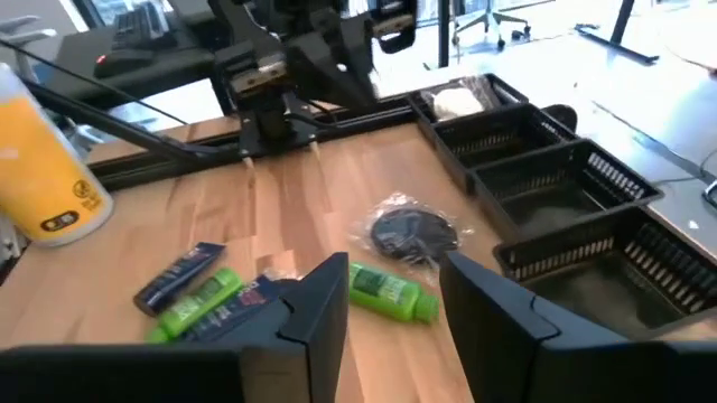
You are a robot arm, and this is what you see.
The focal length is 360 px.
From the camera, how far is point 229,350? 0.035 meters
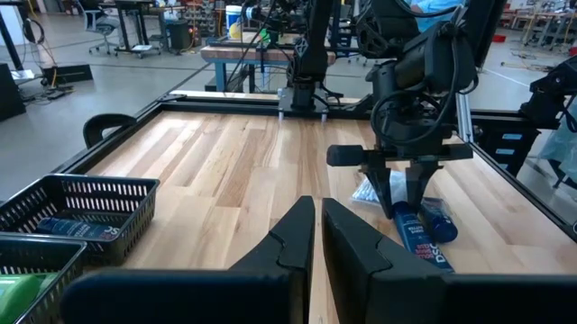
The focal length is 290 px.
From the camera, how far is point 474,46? 0.646 meters
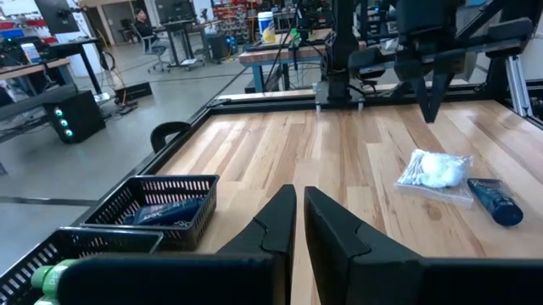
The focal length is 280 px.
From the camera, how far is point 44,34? 3.603 meters
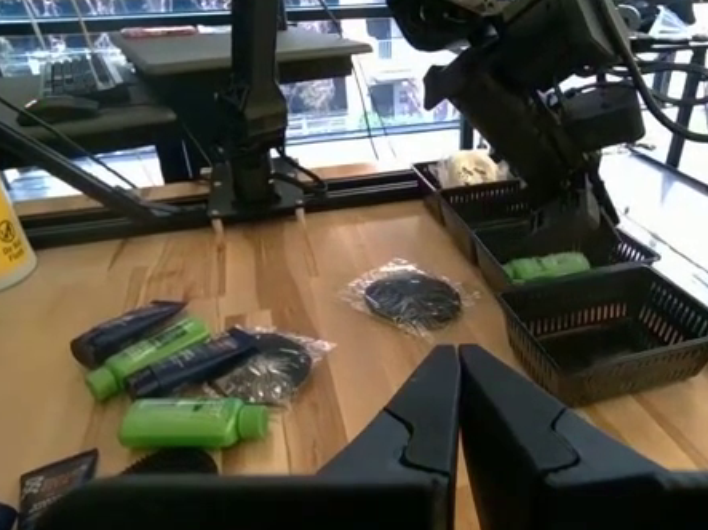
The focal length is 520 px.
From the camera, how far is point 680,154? 2.968 meters
